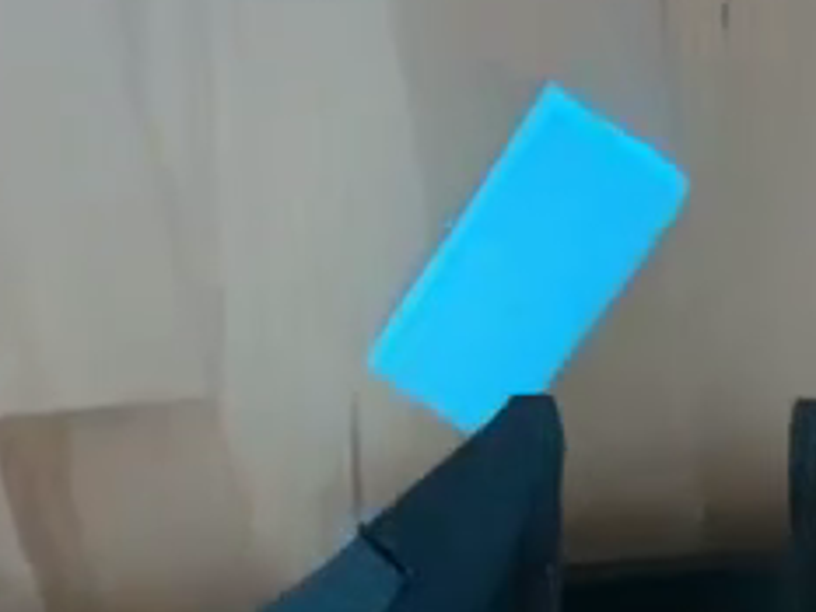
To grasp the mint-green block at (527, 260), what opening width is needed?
roughly 1.2in
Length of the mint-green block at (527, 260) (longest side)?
I'd put the mint-green block at (527, 260) at 2.5in.
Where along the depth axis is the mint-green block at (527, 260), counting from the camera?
8.2in or so.
